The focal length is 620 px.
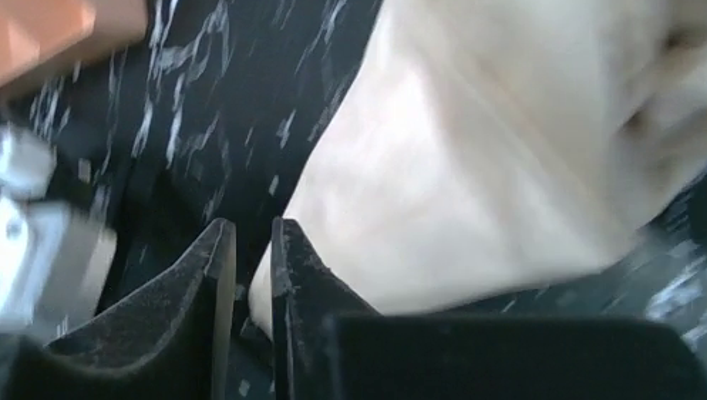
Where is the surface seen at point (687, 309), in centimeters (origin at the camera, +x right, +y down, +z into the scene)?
(12.1, 3.9, 24.3)

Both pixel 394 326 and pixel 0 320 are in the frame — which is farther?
pixel 0 320

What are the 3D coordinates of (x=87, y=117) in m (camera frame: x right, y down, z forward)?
(-0.215, -0.066, 0.474)

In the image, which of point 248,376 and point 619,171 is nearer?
point 619,171

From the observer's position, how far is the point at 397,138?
0.813 ft

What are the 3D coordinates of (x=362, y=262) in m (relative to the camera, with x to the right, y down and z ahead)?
(0.003, 0.025, 0.254)

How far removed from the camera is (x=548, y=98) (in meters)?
0.175

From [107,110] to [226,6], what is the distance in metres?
0.152

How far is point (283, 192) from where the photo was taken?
355 mm

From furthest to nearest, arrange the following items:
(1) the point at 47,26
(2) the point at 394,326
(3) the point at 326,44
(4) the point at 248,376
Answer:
(1) the point at 47,26 → (4) the point at 248,376 → (3) the point at 326,44 → (2) the point at 394,326

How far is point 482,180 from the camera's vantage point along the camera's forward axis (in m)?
0.219

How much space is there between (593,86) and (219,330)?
0.109 metres

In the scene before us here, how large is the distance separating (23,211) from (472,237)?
15.4cm

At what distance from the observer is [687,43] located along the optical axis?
16.2 cm

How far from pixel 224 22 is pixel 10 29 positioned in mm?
226

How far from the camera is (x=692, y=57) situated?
0.529 ft

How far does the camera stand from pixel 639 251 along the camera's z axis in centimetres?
25.0

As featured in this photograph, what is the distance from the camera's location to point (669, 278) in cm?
24.4

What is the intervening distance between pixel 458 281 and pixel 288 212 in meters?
0.094

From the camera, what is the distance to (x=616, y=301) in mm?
256

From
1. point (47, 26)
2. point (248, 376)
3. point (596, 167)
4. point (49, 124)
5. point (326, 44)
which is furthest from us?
point (49, 124)

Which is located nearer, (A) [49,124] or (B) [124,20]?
(B) [124,20]

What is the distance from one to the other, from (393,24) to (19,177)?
0.154 meters
